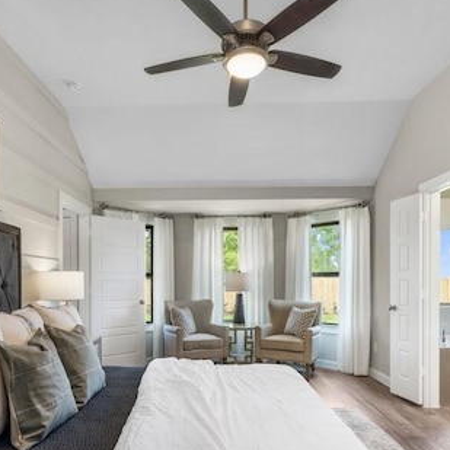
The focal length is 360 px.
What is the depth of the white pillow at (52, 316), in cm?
208.6
